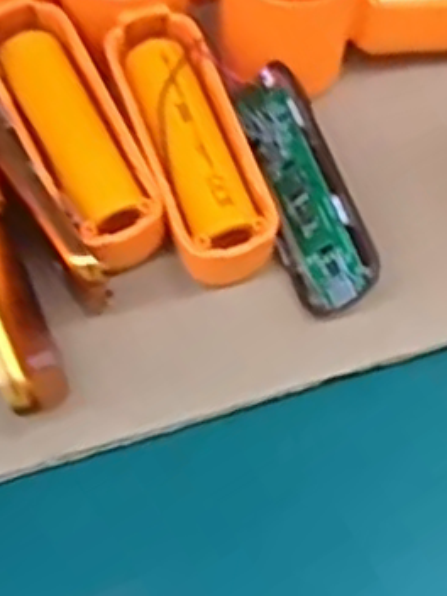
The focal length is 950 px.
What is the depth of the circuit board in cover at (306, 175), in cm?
29.7
